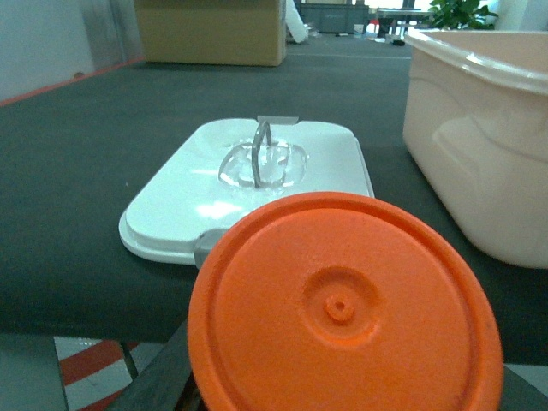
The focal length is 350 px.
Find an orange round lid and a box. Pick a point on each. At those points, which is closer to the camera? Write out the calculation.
Orange round lid: at (331, 303), depth ~ 6.3 cm
Box: at (476, 123), depth ~ 25.0 cm
Comparison: 6.3 < 25.0
Answer: orange round lid
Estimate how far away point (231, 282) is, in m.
0.063
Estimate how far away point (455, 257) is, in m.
0.065
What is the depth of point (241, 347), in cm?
6.1
